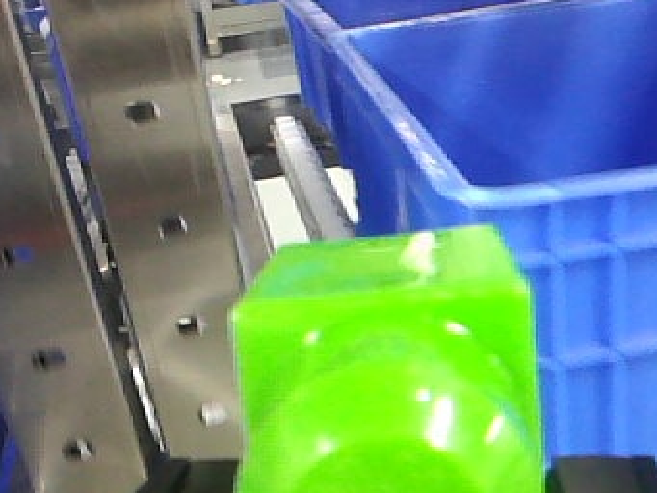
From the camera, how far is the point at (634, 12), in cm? 74.7
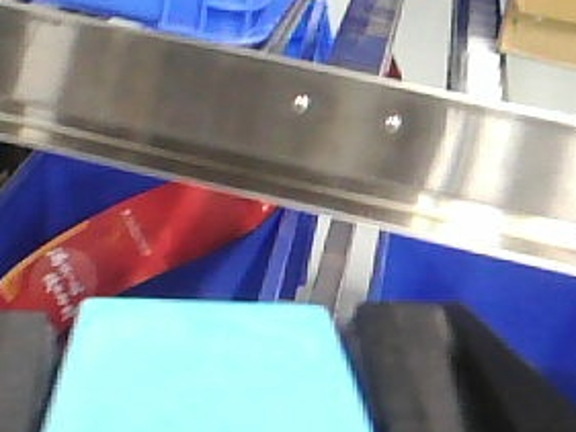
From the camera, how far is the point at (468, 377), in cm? 10.1
